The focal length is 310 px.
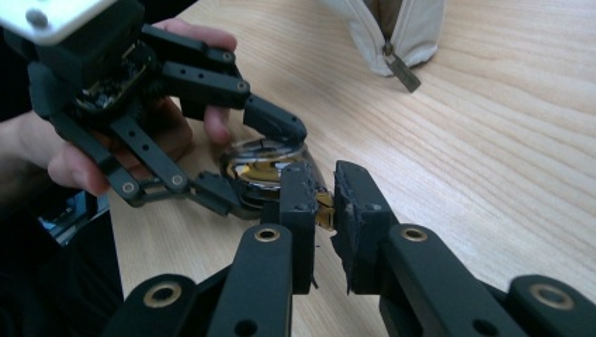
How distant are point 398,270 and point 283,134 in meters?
0.126

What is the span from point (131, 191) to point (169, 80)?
6.5 cm

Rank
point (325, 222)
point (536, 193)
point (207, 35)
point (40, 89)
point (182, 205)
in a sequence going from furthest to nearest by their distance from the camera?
point (182, 205)
point (207, 35)
point (40, 89)
point (536, 193)
point (325, 222)

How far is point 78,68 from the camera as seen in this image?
5.27 inches

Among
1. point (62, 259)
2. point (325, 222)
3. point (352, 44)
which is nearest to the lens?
point (325, 222)

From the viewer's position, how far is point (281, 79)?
0.838ft

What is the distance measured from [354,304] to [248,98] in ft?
0.397

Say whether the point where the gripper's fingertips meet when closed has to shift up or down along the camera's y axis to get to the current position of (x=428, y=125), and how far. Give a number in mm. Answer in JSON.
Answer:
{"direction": "up", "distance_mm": 30}

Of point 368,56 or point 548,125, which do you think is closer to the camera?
point 548,125

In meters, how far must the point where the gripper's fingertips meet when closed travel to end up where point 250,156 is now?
0.062

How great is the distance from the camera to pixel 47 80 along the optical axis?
14.8cm

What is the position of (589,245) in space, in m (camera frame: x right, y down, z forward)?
(0.105, 0.028, 0.109)

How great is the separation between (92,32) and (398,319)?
0.163 meters

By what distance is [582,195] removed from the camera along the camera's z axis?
0.391ft

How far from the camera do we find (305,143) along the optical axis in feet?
0.596

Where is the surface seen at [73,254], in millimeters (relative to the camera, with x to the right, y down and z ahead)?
(-246, 96, 334)

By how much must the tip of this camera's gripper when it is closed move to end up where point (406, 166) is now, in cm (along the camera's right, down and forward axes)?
(4.8, -0.7, 4.6)

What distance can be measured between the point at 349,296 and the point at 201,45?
0.515 ft

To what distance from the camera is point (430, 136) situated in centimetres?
16.3

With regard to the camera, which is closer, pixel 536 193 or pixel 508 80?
pixel 536 193

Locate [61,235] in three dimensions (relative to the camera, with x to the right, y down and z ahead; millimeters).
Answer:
(-1013, 288, 1301)

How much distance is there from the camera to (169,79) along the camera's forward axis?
0.556ft

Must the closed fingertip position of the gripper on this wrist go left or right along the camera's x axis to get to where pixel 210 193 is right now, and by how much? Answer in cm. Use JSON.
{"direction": "left", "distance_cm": 5.3}

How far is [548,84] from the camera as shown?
154 mm

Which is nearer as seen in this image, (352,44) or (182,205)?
(182,205)

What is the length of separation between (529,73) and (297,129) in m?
0.129

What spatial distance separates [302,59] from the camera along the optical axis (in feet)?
0.855
